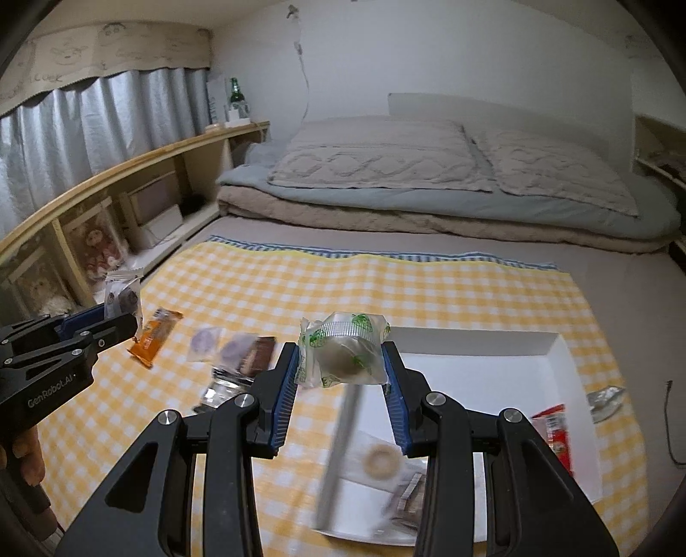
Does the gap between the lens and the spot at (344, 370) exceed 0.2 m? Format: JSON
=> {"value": false}
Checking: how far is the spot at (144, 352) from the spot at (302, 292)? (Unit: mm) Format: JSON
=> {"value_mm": 312}
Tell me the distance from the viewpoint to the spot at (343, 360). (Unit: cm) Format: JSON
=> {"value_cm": 11.2}
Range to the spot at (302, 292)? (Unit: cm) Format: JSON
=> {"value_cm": 49.6}
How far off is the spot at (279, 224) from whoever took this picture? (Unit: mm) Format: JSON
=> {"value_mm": 782}
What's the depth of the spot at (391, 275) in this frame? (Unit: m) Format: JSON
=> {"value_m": 0.501}
